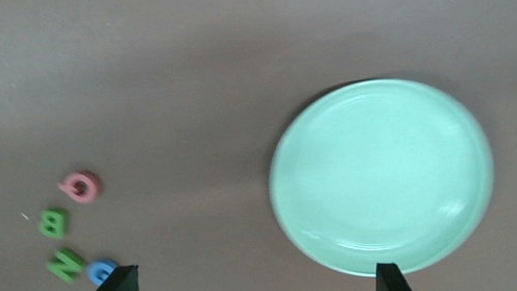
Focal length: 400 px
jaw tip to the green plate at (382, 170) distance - 251 mm
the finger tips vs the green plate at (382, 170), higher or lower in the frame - lower
